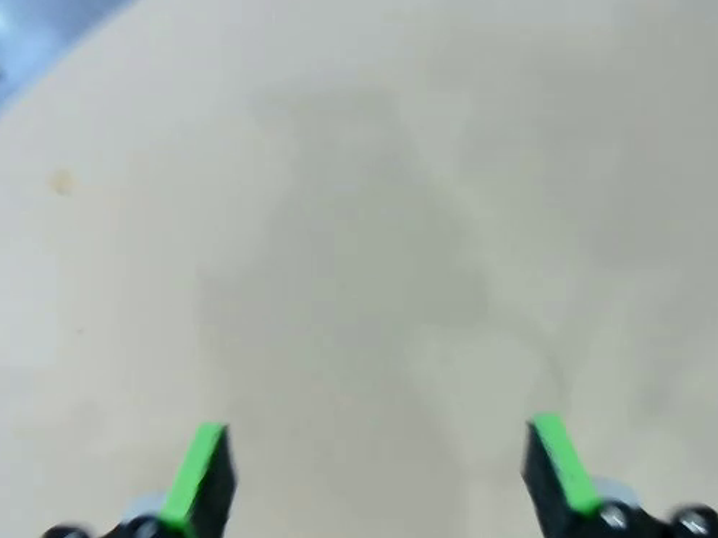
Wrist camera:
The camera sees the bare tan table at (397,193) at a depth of 29.1 centimetres.
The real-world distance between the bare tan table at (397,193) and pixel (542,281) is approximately 9.4 centimetres.
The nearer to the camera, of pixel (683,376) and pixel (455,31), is pixel (683,376).
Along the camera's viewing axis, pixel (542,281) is 27.6 centimetres out.
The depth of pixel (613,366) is 26.6 centimetres.
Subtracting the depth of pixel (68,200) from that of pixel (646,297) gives -5.2 centimetres.
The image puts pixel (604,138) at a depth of 28.0 centimetres.
